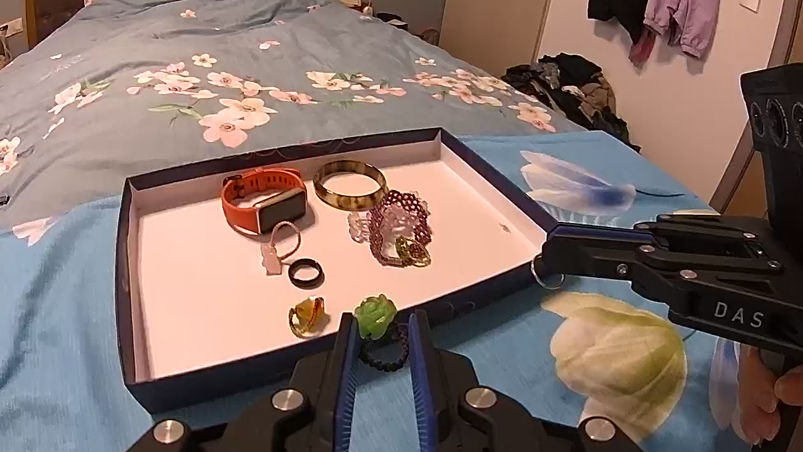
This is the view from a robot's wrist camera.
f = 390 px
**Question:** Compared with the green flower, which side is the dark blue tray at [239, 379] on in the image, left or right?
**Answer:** left

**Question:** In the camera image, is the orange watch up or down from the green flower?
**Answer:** up

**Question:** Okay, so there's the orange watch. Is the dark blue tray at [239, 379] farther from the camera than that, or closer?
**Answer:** closer

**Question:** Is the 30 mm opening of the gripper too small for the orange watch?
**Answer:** yes

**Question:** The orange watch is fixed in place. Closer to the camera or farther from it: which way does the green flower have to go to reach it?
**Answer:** farther

